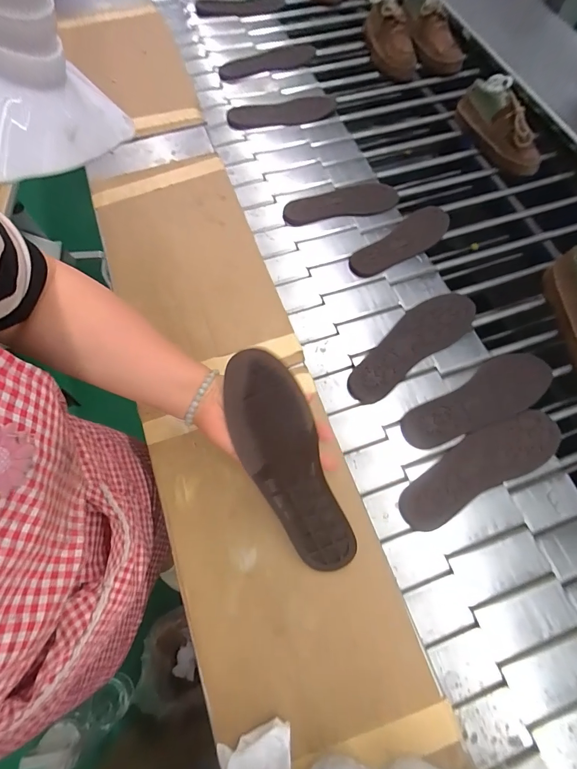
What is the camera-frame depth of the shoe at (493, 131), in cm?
75.5
